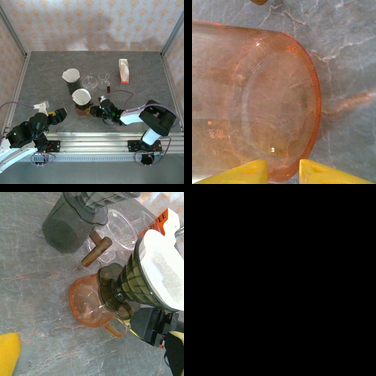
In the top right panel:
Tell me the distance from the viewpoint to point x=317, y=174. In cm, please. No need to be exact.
about 7 cm
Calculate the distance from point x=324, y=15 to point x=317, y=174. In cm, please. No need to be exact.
about 9 cm
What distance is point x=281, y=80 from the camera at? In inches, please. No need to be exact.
about 5 in
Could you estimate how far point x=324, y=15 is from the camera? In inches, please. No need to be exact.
about 5 in
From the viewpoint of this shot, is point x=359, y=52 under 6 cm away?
no
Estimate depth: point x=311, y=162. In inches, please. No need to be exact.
about 3 in
